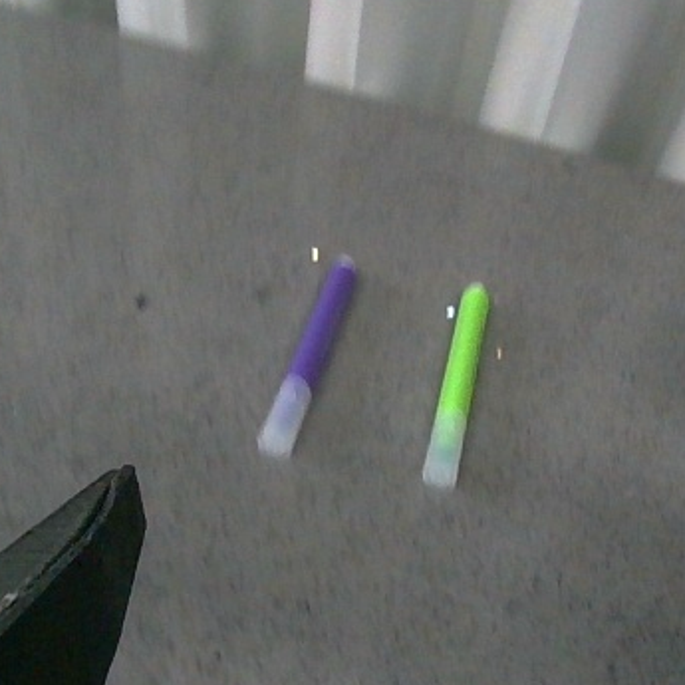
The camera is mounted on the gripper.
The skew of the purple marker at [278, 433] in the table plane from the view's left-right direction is 75°.
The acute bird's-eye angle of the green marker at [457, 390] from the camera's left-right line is 76°.
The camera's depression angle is 43°.
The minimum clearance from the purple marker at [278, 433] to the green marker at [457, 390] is 5.8 cm.
